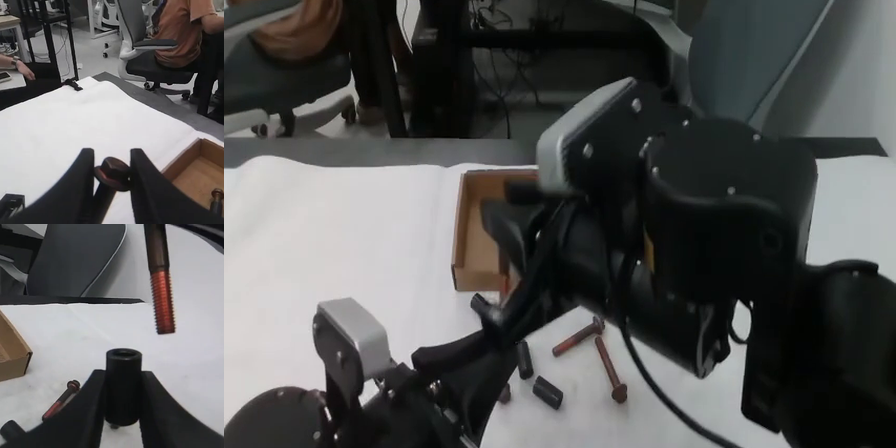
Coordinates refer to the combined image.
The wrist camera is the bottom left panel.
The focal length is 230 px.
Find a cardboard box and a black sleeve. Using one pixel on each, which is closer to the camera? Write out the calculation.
Cardboard box: pixel (3, 366), depth ≈ 29.6 cm
Black sleeve: pixel (123, 364), depth ≈ 10.4 cm
Depths: 10.4 < 29.6
Answer: black sleeve
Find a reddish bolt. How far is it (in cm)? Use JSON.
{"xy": [161, 294], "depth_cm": 10.5}
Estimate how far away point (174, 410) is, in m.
0.08
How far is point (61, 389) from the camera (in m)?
0.33
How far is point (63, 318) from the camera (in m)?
0.53
